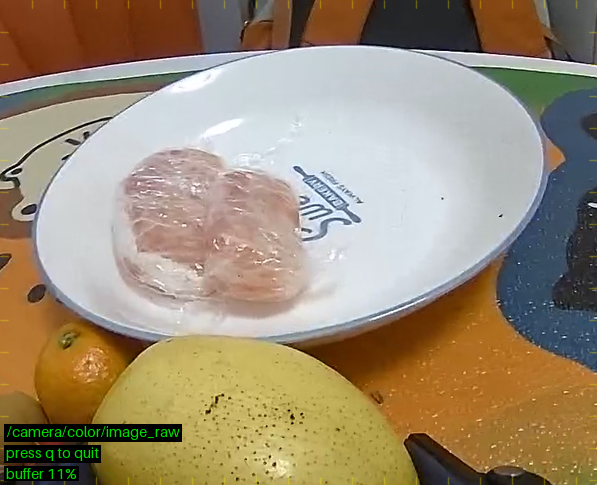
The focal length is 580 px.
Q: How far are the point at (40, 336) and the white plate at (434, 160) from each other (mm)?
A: 190 mm.
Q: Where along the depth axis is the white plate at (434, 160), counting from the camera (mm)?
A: 261 mm.
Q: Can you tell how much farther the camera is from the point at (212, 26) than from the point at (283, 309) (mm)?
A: 841 mm.
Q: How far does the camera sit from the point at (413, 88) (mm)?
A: 280 mm.
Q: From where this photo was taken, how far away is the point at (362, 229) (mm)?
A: 238 mm.
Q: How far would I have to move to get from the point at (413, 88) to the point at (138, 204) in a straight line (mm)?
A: 144 mm.
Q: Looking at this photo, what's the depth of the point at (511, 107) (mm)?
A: 232 mm.
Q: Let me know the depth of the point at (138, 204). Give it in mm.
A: 236 mm.
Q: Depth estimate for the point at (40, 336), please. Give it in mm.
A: 230 mm.
